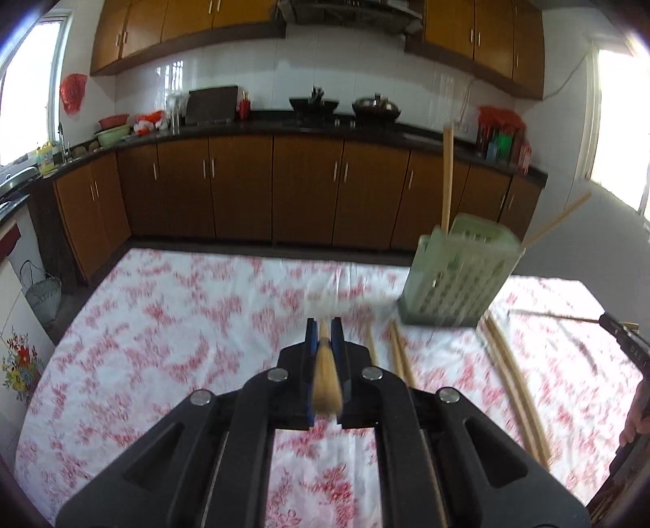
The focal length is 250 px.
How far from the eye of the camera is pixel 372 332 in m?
0.306

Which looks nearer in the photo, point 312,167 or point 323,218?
point 312,167

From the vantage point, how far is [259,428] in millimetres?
50

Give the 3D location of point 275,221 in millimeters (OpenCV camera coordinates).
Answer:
(-292, -265, 1490)

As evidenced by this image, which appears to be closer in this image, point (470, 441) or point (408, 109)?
point (470, 441)

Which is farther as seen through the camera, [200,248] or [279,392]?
[200,248]

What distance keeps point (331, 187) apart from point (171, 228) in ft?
3.660

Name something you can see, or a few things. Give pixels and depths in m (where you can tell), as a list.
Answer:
- single wooden chopstick (326,384)
- pale green perforated utensil holder (459,280): 0.269 m
- worktop (183,309): 0.297 m

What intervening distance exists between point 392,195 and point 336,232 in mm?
416

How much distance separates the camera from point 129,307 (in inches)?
10.97

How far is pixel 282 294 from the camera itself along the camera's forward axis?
348mm

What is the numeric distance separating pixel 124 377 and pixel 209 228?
145.0 cm

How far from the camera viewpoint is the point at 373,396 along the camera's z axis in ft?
0.224

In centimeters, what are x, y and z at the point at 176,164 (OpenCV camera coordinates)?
(-89.3, -61.0, 123.9)

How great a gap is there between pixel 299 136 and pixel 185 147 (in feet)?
2.249

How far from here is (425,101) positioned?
4.978ft

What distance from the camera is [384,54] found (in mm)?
1316

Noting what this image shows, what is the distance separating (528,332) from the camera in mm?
312
